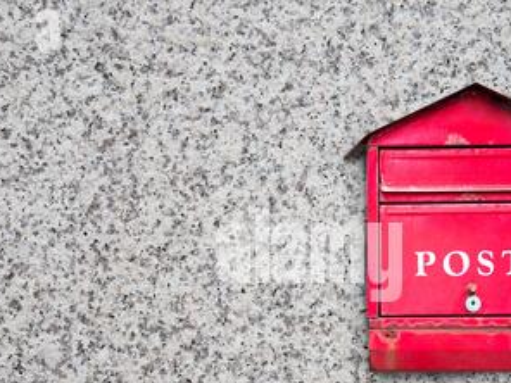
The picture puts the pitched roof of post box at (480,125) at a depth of 1.27 meters.
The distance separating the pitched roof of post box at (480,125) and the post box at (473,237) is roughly 0.15 meters.
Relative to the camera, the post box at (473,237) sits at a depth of 1.27 meters.
